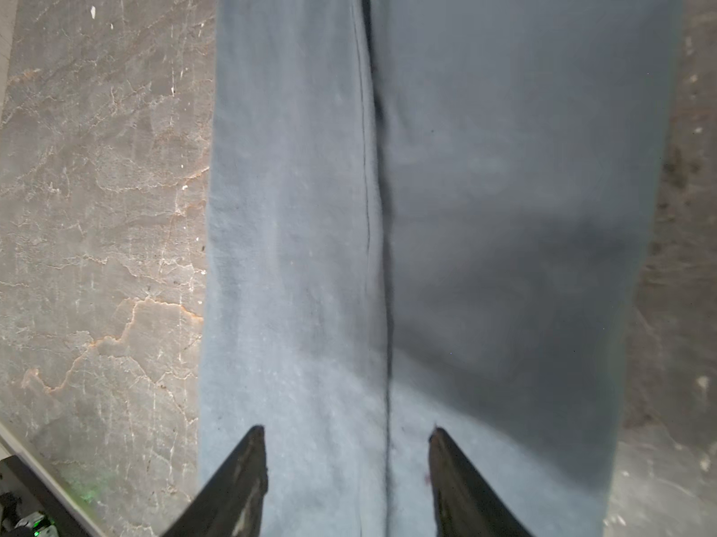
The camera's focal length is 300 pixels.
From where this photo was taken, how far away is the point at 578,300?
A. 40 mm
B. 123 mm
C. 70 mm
B
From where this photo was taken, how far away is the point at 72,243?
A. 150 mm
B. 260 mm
B
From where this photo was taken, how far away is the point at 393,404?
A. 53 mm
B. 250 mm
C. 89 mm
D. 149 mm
D
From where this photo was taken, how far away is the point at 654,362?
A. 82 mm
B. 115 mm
B
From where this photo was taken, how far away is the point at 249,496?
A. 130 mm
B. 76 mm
B
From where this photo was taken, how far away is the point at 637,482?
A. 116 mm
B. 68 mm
A
